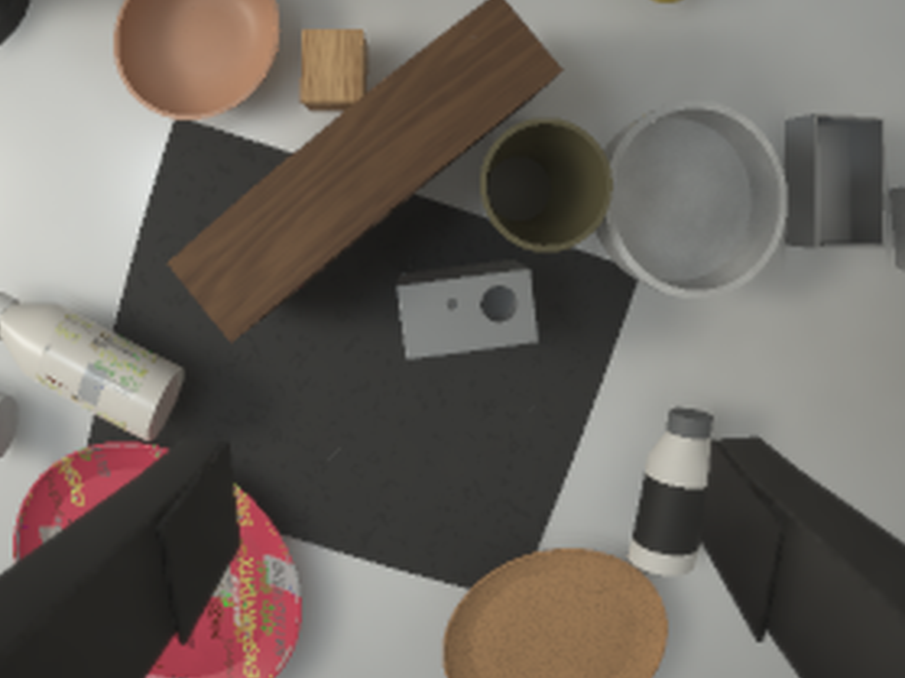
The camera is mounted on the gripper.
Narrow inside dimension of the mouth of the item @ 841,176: 5.2 centimetres
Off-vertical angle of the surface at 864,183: 3 degrees
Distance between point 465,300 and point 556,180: 10.6 centimetres
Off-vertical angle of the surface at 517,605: 90 degrees
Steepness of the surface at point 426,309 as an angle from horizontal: 0 degrees
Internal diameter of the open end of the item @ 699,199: 11.0 centimetres
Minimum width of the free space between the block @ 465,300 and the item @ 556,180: 1.5 centimetres
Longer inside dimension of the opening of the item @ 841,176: 8.3 centimetres
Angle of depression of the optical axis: 80 degrees
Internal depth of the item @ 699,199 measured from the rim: 4.2 centimetres
